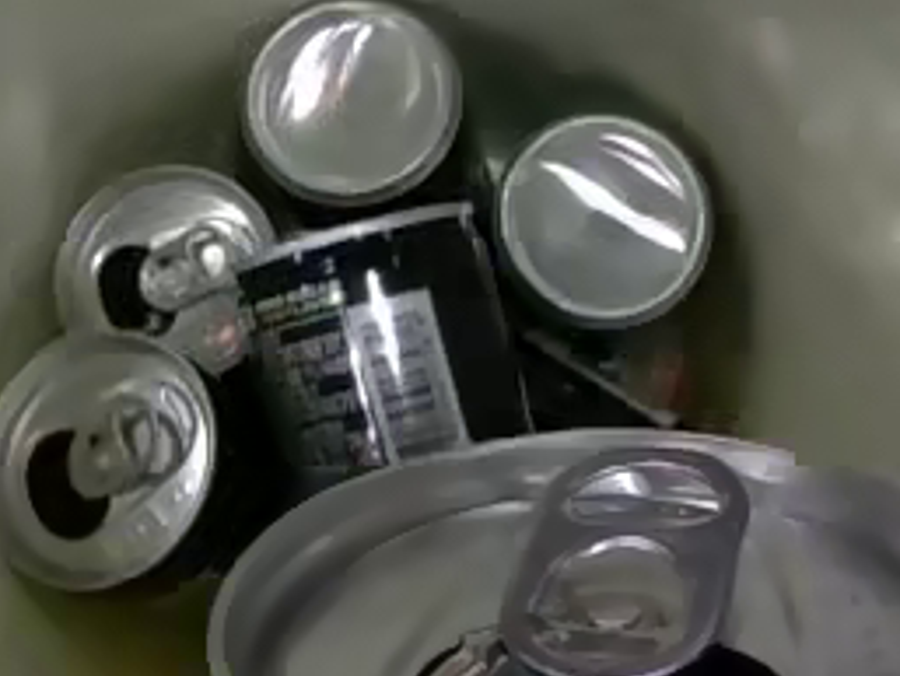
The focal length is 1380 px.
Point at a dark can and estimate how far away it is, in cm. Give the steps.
Location: (85, 460)
Endpoints: (60, 341), (156, 585)
Apparent size = √((156 − 60)² + (585 − 341)²) = 262 px
Real size ≈ 5.4 cm
Depth = focal length × real size / apparent size = 1380 × 5.4 / 262 = 28.4 cm
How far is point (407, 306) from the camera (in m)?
0.269
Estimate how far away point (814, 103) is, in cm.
26.5
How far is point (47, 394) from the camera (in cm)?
27.9
